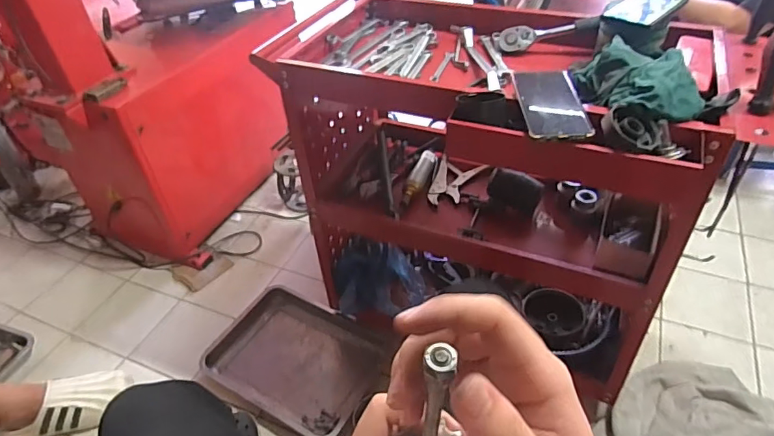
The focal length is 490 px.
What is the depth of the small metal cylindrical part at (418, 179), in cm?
109.0
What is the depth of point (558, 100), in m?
0.645
